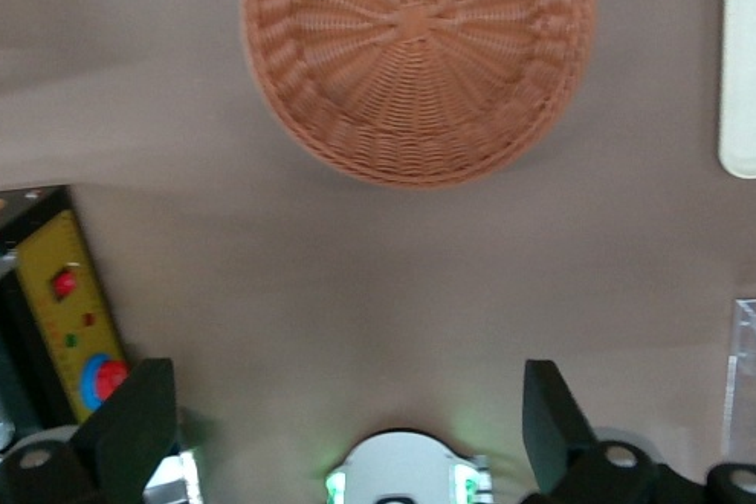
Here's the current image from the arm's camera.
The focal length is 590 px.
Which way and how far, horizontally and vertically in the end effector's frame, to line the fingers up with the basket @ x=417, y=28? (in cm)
Right 3.2 centimetres and up 12.4 centimetres.
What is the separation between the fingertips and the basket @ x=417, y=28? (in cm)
41.7 centimetres.
